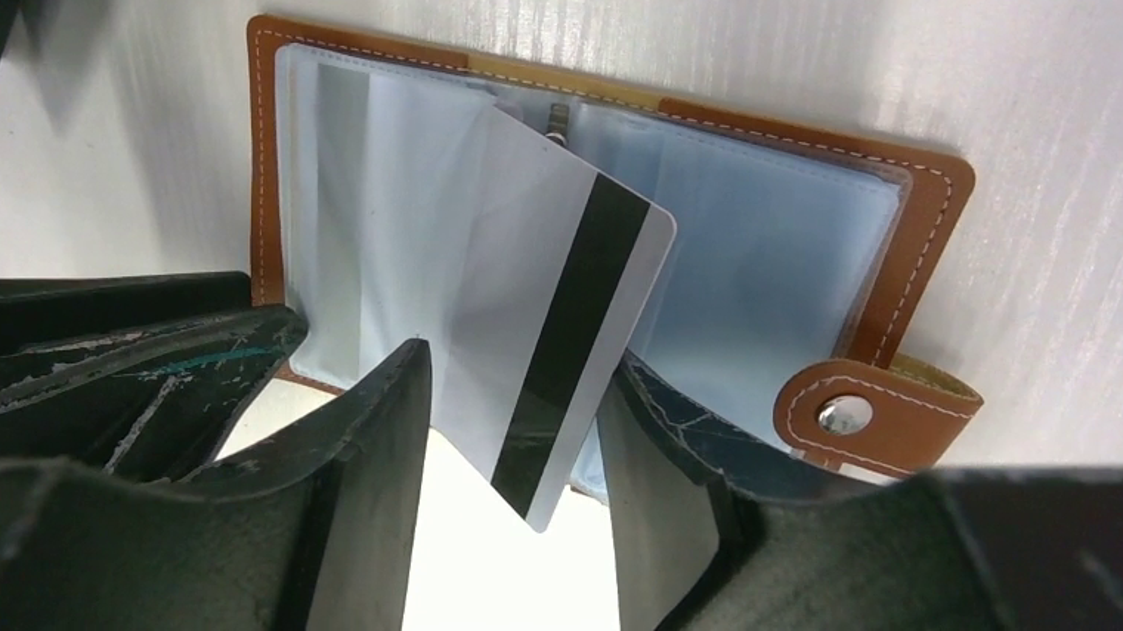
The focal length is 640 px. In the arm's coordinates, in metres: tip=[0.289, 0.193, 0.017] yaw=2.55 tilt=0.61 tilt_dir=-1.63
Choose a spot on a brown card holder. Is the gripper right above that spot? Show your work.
Brown card holder: at (919, 398)
Going straight down, the gripper lands at: (511, 350)
Error right in the image ≈ 0.084 m
Error up in the image ≈ 0.004 m
Image right, in the arm's axes = (cos(yaw), sin(yaw)) = (cos(2.55), sin(2.55)) = (-0.830, 0.558)
Image up, in the arm's axes = (-sin(yaw), cos(yaw)) = (-0.558, -0.830)
Move = error right · image right + error up · image up = 0.084 · (-0.830, 0.558) + 0.004 · (-0.558, -0.830) = (-0.072, 0.044) m
Goal = tip + move = (0.289, 0.193) + (-0.072, 0.044) = (0.217, 0.237) m
Distance to move = √((-0.072)² + 0.044²) = 0.084 m
Lined up (within 0.02 m)? 0.084 ≥ 0.02, so no
